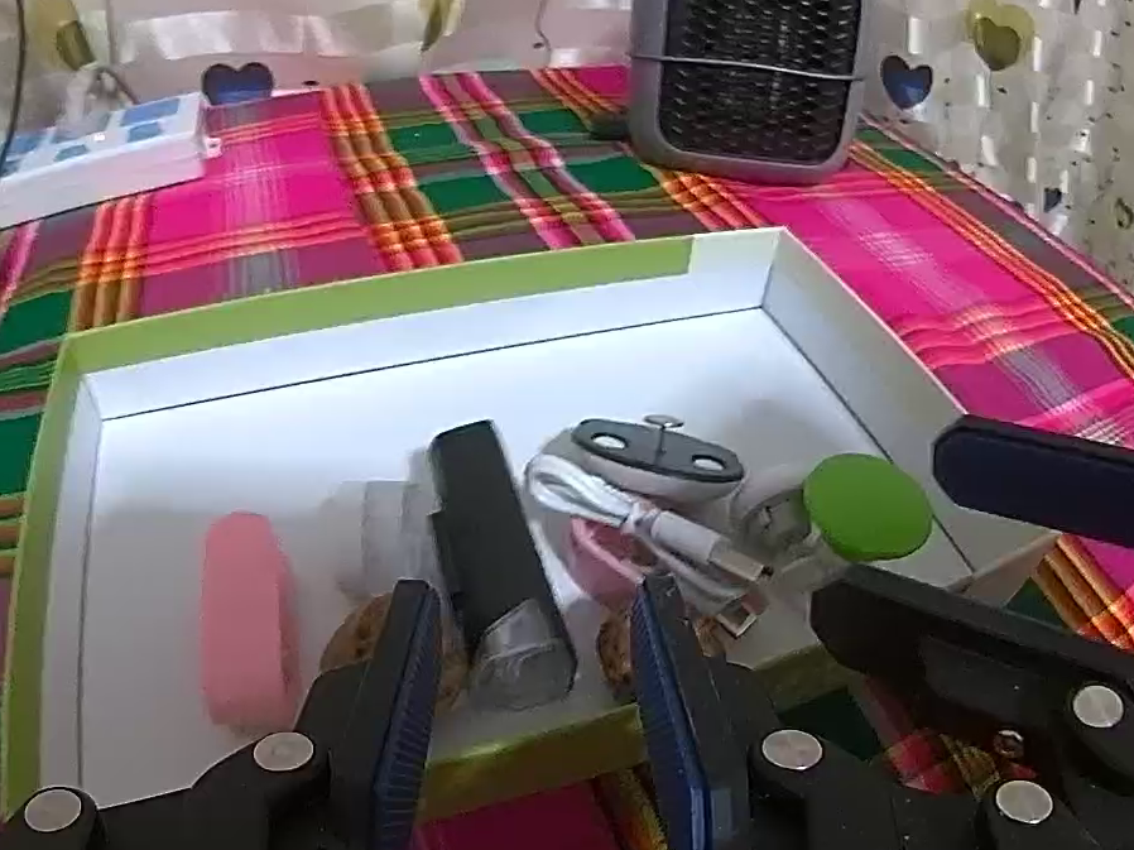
With the grey oval gadget as the reference, is the pink bar to its left or right in the image? Answer: left
Direction check: does moving the box @ column 397, row 330 to the grey oval gadget mean going left or right in the image? Answer: right
Would you say the box @ column 397, row 330 is farther from the viewer than the torch, or closer to the viewer? Answer: farther
As the image shows it, is the pink bar left or right of the torch? Answer: left
If the pink bar were slid to the grey oval gadget, which way would it move in the image, down or up? Answer: up
The pink bar is staying where it is; to get the box @ column 397, row 330 there, must it go farther from the camera or closer to it? Answer: closer
To get the torch to the box @ column 397, row 330, which way does it have to go in the frame: down or up? Answer: up
